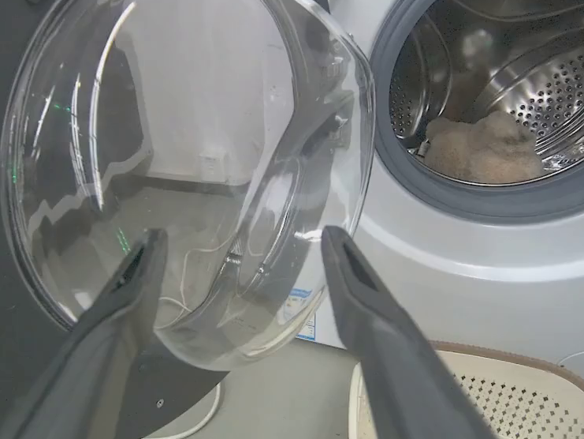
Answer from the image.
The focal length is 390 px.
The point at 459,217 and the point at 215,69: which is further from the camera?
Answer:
The point at 459,217.
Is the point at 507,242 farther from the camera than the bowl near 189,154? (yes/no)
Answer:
Yes.
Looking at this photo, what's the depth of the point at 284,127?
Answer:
Around 26 cm.
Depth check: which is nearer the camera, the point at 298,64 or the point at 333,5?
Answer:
The point at 298,64.
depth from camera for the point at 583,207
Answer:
Around 50 cm.
